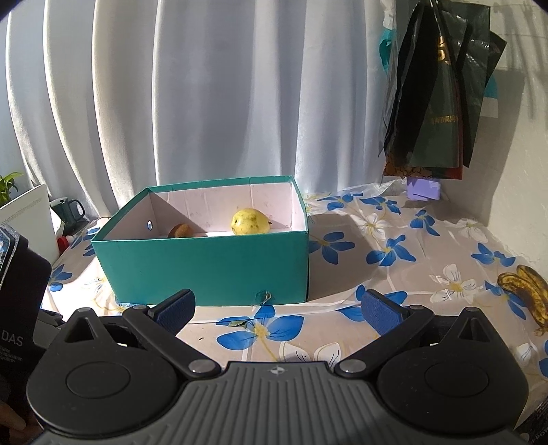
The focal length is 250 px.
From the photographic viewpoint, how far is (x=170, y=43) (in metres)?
0.400

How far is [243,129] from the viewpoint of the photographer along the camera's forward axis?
562mm

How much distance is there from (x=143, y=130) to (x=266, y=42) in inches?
13.59

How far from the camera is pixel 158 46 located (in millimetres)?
392

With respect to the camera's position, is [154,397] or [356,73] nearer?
[154,397]

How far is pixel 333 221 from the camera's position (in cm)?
52.2

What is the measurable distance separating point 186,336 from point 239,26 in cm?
60.1

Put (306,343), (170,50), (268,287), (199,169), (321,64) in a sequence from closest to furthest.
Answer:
(306,343)
(268,287)
(170,50)
(321,64)
(199,169)

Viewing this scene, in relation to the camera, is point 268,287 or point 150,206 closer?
point 268,287

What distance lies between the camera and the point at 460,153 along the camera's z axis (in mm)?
336

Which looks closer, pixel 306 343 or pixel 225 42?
pixel 306 343

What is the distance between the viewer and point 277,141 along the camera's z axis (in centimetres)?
58.4

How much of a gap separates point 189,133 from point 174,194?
6.50 inches

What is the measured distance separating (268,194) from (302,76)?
0.991 ft

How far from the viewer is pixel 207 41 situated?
16.91 inches

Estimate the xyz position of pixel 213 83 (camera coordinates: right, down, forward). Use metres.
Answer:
(-0.142, -0.326, 0.486)

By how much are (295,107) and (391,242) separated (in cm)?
37.1

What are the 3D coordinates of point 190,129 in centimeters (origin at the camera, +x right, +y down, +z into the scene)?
(-19.6, -22.9, 52.2)

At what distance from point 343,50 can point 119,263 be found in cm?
60.8

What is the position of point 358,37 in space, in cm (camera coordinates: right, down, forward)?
(19.1, -45.4, 45.2)

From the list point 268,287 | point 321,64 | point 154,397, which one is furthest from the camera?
point 321,64

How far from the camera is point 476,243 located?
0.412 meters

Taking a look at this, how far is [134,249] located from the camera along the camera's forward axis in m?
0.277
